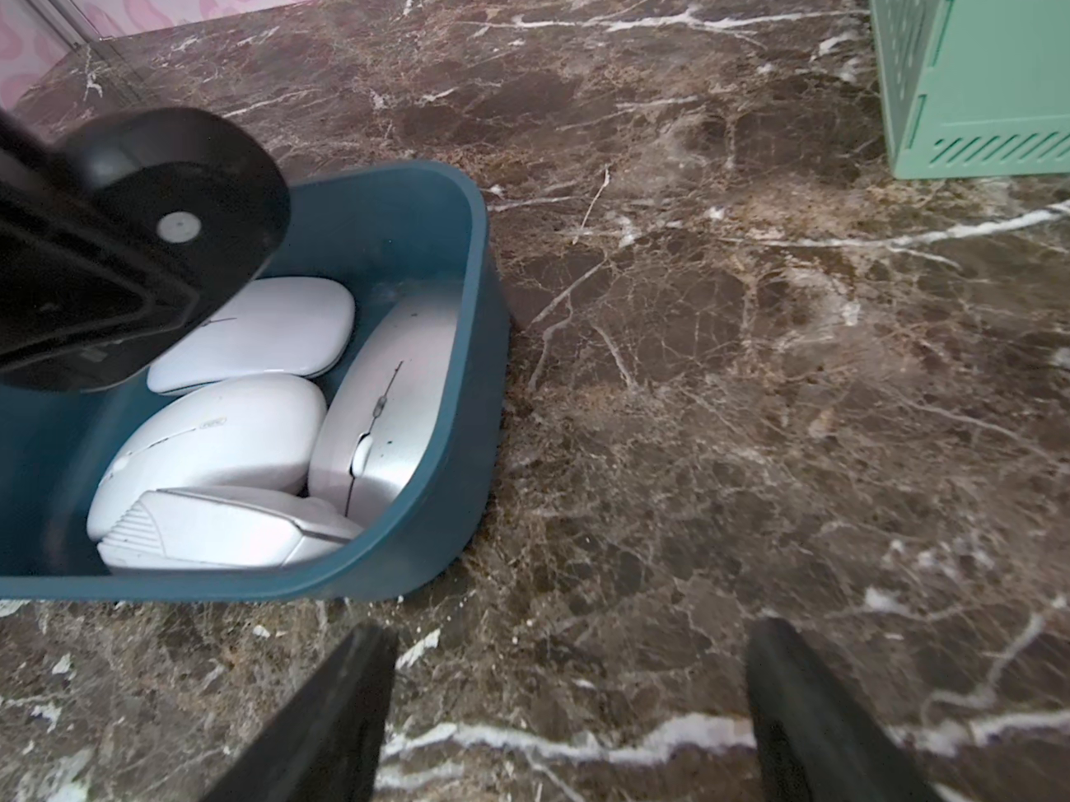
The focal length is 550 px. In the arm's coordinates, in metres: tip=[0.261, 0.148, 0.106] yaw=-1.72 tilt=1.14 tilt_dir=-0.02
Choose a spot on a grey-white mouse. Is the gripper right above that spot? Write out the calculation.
Grey-white mouse: at (377, 428)
Spot straight below the gripper: (645, 718)
Gap right in the image ≈ -0.092 m
Gap up in the image ≈ 0.087 m
Image right, in the arm's axes = (cos(yaw), sin(yaw)) = (cos(-1.72), sin(-1.72)) = (-0.149, -0.989)
Image up, in the arm's axes = (-sin(yaw), cos(yaw)) = (0.989, -0.149)
Move = gap right × image right + gap up × image up = -0.092 × (-0.149, -0.989) + 0.087 × (0.989, -0.149) = (0.100, 0.078) m
Target = tip + move = (0.261, 0.148) + (0.100, 0.078) = (0.361, 0.226) m
Distance to move = √(0.100² + 0.078²) = 0.127 m
Lined up (within 0.02 m)? 0.127 ≥ 0.02, so no
